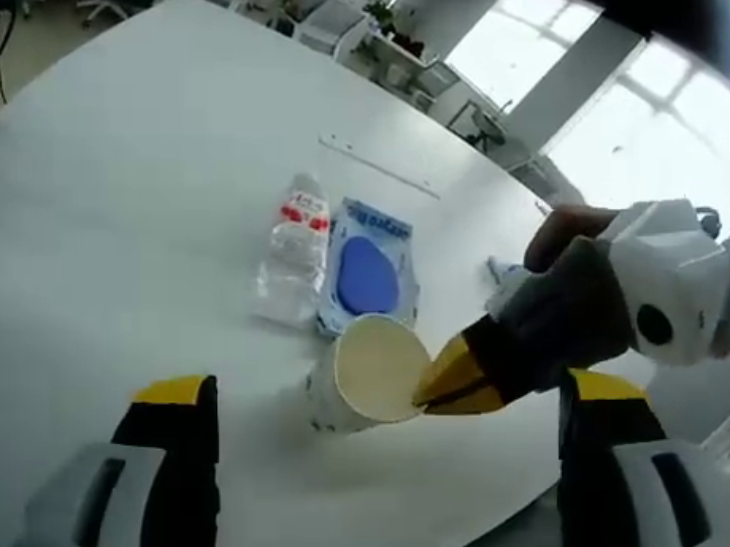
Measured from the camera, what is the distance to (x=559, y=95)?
96.68 inches

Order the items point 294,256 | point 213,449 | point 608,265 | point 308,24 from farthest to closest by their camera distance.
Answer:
point 308,24
point 294,256
point 608,265
point 213,449

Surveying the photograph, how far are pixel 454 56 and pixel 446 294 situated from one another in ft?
15.469

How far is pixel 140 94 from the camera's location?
311mm

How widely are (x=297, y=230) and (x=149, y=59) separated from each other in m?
0.412

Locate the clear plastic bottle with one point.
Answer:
(292, 254)

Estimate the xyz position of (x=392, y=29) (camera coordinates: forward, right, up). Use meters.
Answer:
(2.952, 0.266, 2.667)

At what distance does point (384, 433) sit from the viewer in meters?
0.262

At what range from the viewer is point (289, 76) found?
614 millimetres

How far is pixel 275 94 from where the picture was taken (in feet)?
1.729

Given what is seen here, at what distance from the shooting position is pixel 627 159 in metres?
1.954

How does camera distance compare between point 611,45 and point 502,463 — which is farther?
point 611,45

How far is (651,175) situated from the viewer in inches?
70.06

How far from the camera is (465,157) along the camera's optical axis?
3.530 feet

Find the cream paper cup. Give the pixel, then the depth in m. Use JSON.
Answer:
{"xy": [367, 374], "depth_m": 0.180}

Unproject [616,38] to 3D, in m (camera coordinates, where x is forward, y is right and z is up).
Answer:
(1.882, 2.382, 2.154)

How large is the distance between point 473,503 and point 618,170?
281.9 centimetres

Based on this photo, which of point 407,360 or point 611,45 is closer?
point 407,360

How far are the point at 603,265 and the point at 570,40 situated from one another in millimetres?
3891
